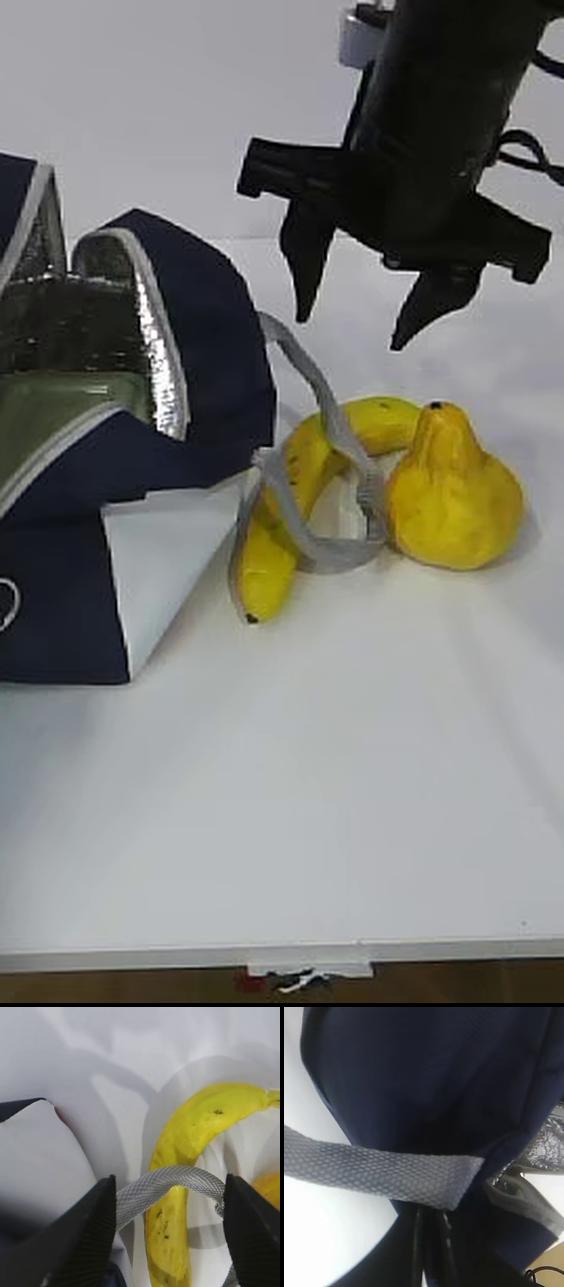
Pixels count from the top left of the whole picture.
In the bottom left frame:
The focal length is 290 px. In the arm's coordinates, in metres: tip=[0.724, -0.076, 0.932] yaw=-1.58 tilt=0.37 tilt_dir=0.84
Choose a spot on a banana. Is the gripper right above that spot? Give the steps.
Banana: at (184, 1141)
Where the gripper would land: (193, 1159)
Error right in the picture ~ -0.006 m
Error up in the picture ~ 0.011 m
Picture right, in the arm's axes = (cos(yaw), sin(yaw)) = (cos(-1.58), sin(-1.58)) = (-0.009, -1.000)
Picture up, in the arm's axes = (-sin(yaw), cos(yaw)) = (1.000, -0.009)
Move = error right * picture right + error up * picture up = -0.006 * (-0.009, -1.000) + 0.011 * (1.000, -0.009) = (0.011, 0.006) m
New position = tip + move = (0.724, -0.076) + (0.011, 0.006) = (0.735, -0.070) m
Length of the move = sqrt(0.011**2 + 0.006**2) = 0.013 m
Lined up (within 0.02 m)? 0.013 < 0.02, so yes
